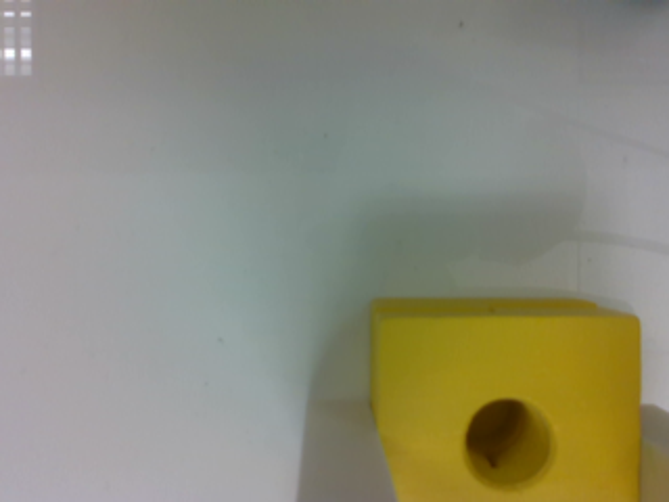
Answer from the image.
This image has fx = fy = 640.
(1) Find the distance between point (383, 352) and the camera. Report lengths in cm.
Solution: Around 12 centimetres.
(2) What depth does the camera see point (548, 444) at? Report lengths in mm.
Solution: Around 125 millimetres.
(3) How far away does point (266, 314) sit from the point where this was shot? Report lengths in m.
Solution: Around 0.15 metres.
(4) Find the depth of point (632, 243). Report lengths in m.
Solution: Around 0.15 metres.
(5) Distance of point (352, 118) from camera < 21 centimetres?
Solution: Yes.
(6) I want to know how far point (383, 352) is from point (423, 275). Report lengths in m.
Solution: Around 0.03 metres.
